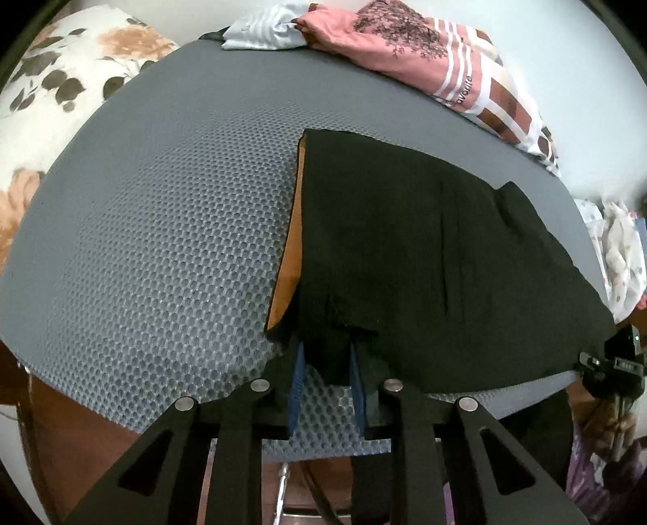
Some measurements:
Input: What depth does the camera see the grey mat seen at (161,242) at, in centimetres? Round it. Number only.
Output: 14
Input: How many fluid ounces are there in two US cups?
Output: Two US cups make 16 US fluid ounces.
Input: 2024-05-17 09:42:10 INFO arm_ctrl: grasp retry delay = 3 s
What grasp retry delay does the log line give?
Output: 3 s
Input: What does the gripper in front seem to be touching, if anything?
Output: The edge of a dark cloth
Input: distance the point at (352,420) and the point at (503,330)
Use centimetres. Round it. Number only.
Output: 14
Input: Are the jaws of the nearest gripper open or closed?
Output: Partly open
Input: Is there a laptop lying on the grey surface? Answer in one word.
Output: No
